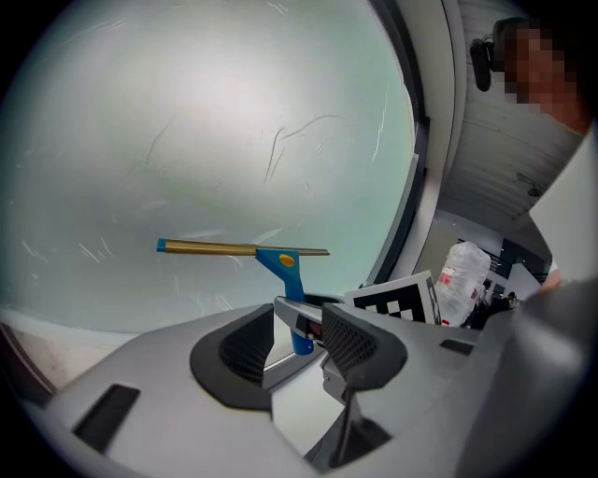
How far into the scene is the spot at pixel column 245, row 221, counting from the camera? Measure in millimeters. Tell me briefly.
That's 198 mm.

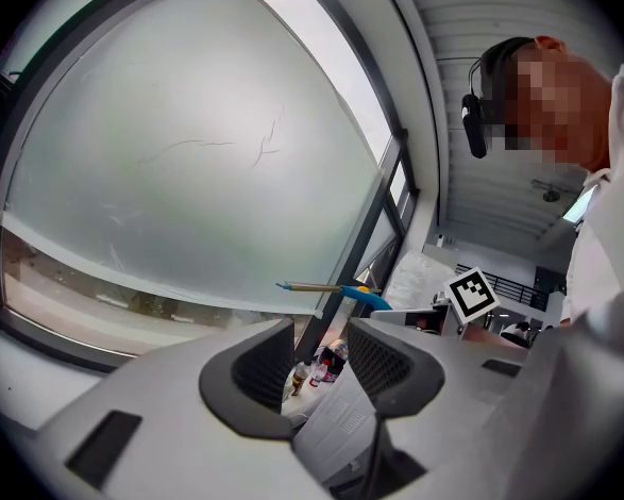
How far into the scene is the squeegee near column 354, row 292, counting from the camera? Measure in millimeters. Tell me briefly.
That's 311 mm.

